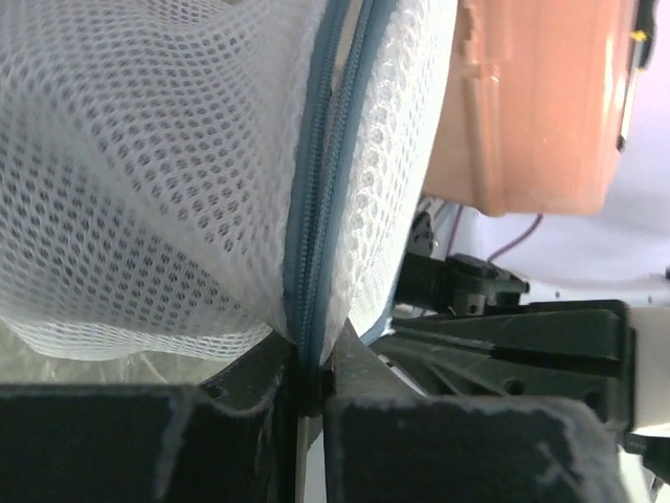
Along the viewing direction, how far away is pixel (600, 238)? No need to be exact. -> 69 centimetres
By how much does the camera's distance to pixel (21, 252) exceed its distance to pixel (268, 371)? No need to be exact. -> 5 centimetres
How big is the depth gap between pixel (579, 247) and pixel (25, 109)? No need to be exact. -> 60 centimetres
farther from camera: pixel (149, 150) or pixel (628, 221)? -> Pixel (628, 221)
